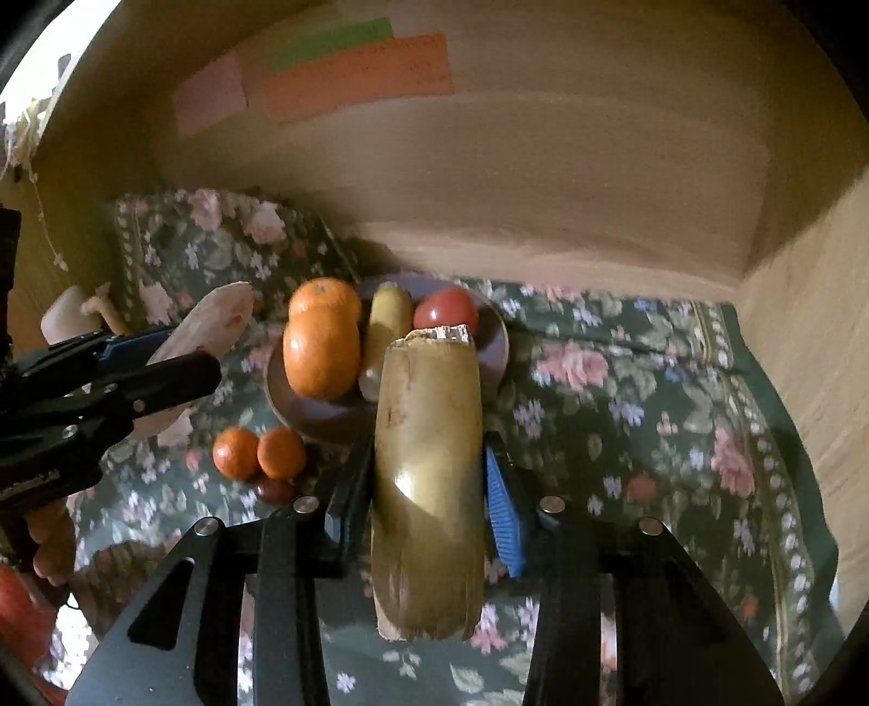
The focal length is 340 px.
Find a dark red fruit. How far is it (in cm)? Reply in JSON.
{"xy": [275, 490], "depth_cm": 18.2}
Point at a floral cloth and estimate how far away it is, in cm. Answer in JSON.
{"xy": [652, 413], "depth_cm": 20.4}
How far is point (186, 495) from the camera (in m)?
0.187
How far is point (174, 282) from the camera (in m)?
0.292
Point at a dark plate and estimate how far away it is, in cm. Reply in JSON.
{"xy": [304, 413], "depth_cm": 22.7}
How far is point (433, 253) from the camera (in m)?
0.349
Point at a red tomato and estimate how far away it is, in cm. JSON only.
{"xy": [447, 311], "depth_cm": 23.9}
